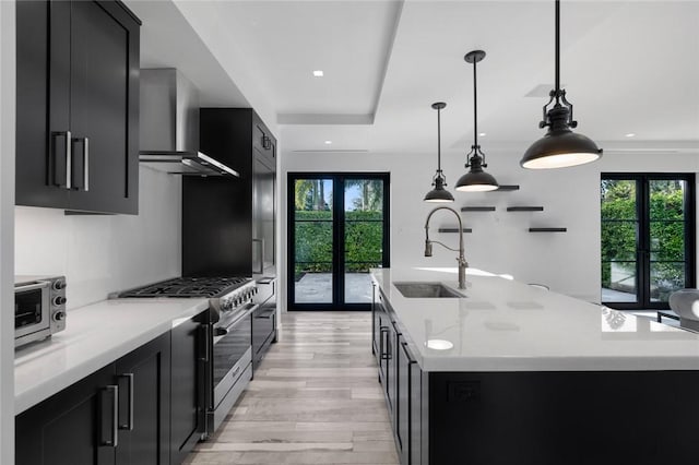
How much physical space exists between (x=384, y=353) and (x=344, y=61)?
2.31m

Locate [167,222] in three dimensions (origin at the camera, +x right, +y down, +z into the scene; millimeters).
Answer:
(-1508, -86, 2979)

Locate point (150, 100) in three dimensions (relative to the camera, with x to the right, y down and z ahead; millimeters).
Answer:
(-1357, -896, 2445)

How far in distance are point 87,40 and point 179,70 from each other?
1084 mm

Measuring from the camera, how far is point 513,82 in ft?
9.71

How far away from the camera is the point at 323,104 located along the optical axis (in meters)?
3.97

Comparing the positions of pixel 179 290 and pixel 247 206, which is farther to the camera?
pixel 247 206

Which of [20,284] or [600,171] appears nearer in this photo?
[20,284]

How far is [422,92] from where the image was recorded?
3.21 metres

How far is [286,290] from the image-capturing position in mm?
5973

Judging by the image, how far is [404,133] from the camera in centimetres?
471

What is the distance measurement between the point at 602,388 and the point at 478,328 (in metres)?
0.43

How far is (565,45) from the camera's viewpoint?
2.34 m

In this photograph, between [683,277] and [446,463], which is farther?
[683,277]

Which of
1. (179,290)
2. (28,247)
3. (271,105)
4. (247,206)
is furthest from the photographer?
(271,105)

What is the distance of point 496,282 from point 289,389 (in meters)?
1.91

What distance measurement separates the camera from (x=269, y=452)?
214 centimetres

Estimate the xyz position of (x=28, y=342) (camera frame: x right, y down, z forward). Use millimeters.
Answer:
(-1061, 363, 1188)

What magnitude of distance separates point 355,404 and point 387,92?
2.64 metres

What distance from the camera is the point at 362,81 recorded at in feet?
10.9

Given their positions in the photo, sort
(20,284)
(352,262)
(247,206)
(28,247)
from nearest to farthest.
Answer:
(20,284) → (28,247) → (247,206) → (352,262)

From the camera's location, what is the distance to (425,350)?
3.88ft

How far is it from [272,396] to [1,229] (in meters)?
2.49
